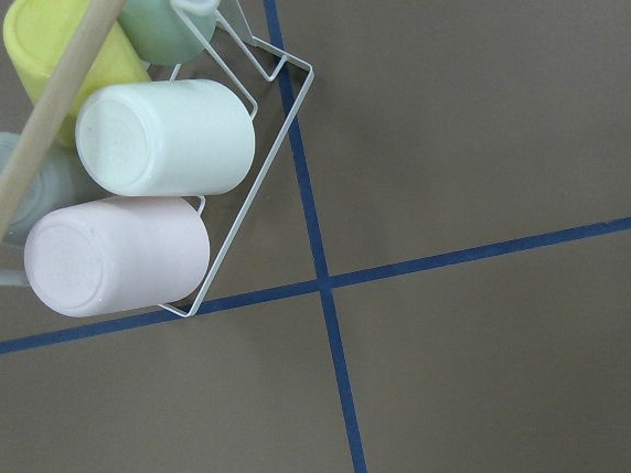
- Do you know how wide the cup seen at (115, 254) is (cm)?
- Roughly 6 cm
